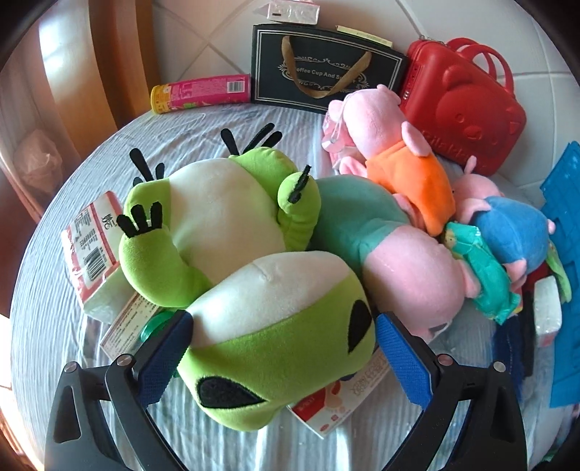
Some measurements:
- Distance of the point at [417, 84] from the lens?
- 26.3 cm.
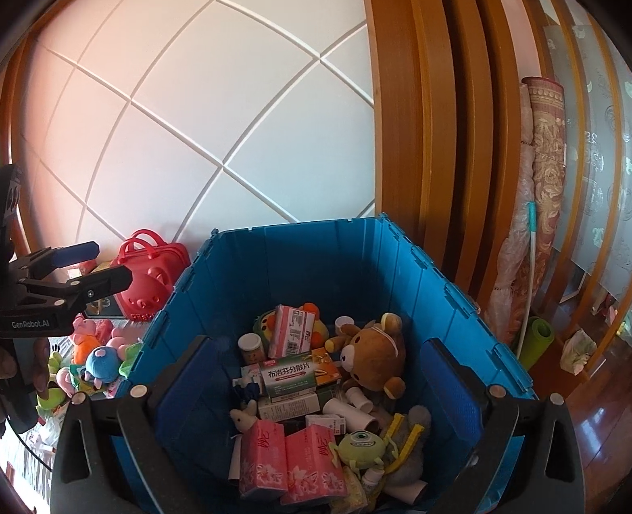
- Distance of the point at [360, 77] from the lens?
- 57.9 cm.
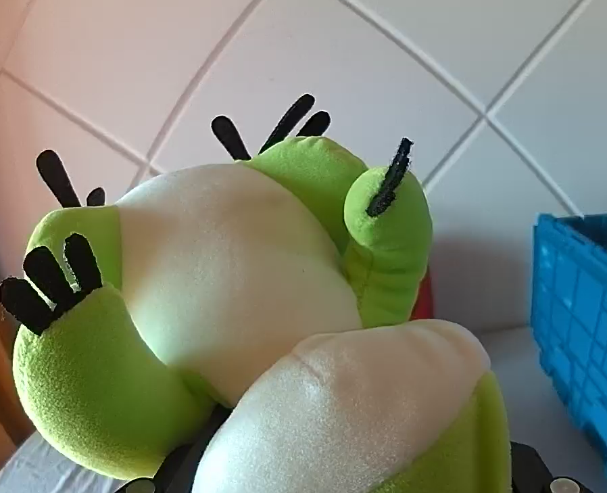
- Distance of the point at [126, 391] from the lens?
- 8.9 cm.
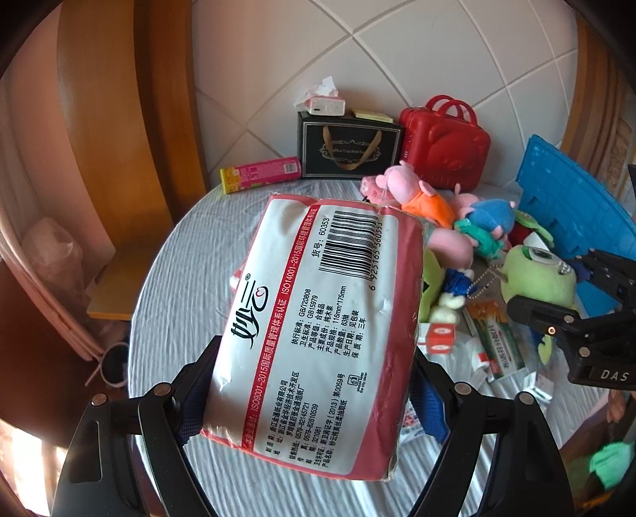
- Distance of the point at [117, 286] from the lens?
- 60.4 cm.
